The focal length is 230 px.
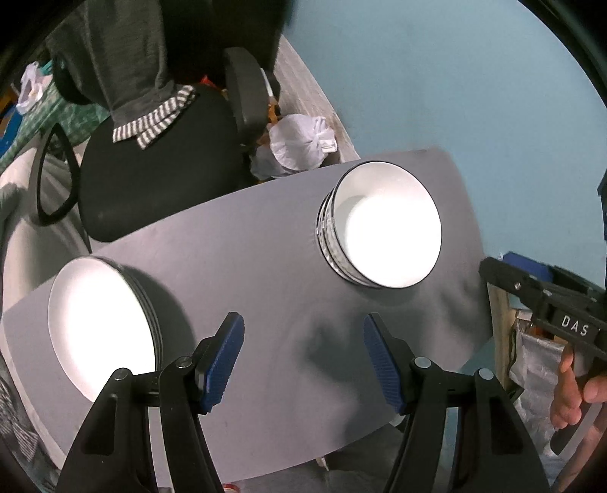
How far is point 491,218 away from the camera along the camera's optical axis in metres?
0.30

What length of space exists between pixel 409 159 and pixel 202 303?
1.142ft

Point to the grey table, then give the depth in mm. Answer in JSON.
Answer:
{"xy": [247, 247], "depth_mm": 251}

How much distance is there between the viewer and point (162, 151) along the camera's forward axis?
43.7 cm

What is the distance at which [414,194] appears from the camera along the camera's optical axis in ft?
0.67

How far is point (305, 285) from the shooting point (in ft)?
0.86

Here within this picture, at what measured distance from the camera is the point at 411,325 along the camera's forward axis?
0.941 ft

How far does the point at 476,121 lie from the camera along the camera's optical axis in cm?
24.5

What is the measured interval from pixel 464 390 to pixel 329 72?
0.75 metres

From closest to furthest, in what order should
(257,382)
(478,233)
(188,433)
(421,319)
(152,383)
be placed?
(188,433) < (152,383) < (257,382) < (421,319) < (478,233)

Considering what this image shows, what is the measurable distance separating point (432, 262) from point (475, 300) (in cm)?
24.4

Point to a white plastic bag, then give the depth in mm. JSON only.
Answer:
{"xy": [300, 140], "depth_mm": 624}

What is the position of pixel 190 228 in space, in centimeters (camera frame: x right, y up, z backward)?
(-12.5, 3.1, -23.8)

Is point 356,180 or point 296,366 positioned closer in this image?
point 356,180

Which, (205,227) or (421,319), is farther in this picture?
(421,319)

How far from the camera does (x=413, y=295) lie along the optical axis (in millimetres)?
291

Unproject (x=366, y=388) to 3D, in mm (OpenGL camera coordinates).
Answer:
(85, -176, -266)

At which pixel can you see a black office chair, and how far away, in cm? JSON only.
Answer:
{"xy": [151, 178], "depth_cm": 42.8}

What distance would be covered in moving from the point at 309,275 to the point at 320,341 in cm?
7.9

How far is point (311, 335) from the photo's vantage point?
257mm
